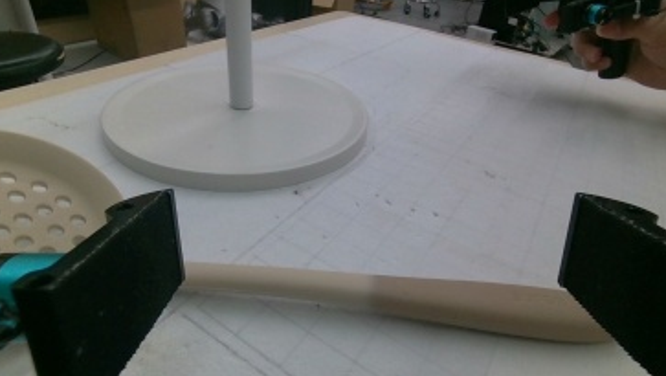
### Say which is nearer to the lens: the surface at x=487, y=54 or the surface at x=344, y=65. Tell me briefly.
The surface at x=344, y=65.

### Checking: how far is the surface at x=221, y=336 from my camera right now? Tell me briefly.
I'd estimate 16.7 centimetres.

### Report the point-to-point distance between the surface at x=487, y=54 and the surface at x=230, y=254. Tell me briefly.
Looks like 53.3 centimetres.

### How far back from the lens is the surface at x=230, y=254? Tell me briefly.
Depth: 20.7 centimetres.

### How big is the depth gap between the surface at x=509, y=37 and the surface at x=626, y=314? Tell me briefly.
324.7 centimetres more distance.

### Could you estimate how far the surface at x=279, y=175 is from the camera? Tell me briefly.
It's about 25.6 centimetres away.

